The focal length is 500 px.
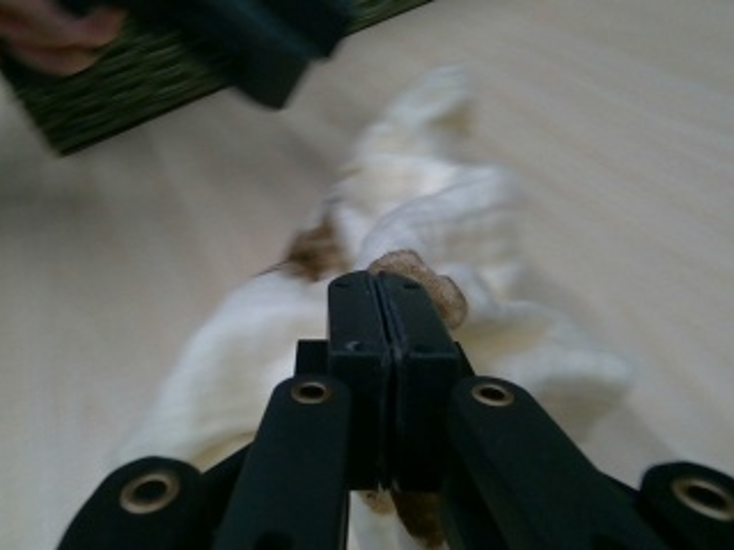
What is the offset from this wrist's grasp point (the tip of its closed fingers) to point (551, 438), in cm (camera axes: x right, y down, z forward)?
(2.4, 1.3, -5.0)

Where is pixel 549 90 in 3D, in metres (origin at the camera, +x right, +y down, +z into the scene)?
(0.097, -0.099, 0.277)

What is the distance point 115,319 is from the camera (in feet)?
0.684

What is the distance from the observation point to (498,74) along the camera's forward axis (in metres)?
0.292

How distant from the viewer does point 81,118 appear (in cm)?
29.4

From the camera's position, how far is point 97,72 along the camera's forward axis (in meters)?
0.284

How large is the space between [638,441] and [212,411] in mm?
126

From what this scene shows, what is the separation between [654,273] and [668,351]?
34mm

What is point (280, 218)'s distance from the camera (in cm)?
23.5

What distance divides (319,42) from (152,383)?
148 millimetres

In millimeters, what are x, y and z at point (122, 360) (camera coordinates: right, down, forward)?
(-99, 35, 194)

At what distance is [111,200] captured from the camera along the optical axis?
0.863 feet

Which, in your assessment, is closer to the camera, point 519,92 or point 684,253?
point 684,253

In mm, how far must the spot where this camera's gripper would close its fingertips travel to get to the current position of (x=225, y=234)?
140

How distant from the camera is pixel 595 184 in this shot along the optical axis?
0.228 m

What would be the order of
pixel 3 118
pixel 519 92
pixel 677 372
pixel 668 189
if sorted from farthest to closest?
pixel 3 118, pixel 519 92, pixel 668 189, pixel 677 372

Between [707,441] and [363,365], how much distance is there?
0.132m

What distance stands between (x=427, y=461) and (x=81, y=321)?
0.623ft

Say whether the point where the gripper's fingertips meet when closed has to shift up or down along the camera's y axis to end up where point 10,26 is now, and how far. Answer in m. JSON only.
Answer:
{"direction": "up", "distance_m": 0.100}

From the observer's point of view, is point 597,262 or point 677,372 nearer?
point 677,372

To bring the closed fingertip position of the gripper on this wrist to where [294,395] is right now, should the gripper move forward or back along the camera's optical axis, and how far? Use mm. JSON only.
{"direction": "back", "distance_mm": 44}

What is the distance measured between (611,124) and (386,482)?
0.764ft

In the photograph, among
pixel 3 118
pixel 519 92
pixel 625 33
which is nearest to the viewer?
pixel 519 92

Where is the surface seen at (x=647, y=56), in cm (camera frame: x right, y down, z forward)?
(15.4, -12.1, 28.7)

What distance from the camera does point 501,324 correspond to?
0.136m

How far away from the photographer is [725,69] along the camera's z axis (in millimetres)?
271

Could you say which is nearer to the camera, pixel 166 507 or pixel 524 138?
pixel 166 507
